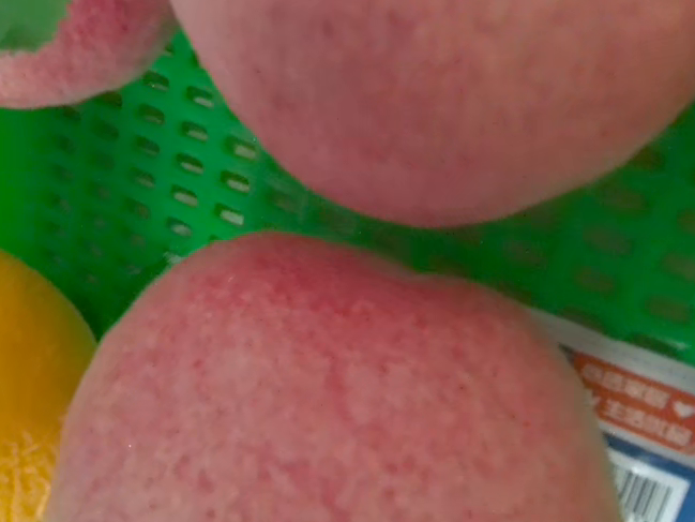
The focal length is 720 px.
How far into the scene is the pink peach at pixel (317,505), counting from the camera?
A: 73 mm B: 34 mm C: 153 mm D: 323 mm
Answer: A
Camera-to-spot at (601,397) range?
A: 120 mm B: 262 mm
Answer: A
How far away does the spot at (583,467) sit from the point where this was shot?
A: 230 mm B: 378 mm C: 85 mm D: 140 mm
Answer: C
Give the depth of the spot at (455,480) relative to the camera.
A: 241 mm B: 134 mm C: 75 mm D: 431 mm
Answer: C
